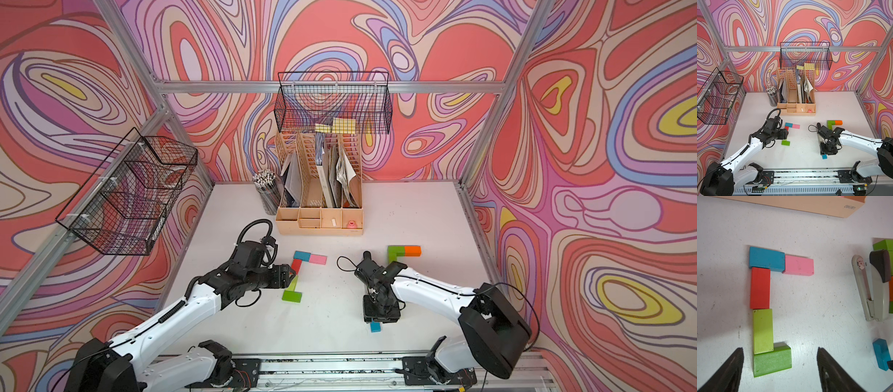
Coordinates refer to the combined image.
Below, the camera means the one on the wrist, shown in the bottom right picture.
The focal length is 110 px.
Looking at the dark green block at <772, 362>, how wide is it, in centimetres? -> Around 3.1 centimetres across.
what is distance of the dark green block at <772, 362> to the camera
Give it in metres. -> Depth: 0.164 metres.
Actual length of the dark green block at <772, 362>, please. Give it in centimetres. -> close to 5.9 centimetres
